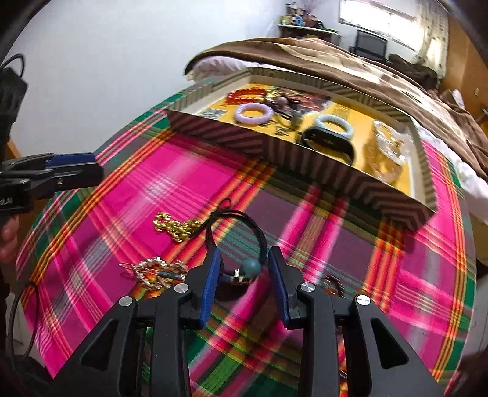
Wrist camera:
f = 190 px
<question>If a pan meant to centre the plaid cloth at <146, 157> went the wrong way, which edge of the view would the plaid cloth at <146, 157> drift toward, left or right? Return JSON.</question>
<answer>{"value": "left"}</answer>
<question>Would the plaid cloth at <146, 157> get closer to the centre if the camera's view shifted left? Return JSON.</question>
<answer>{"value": "yes"}</answer>
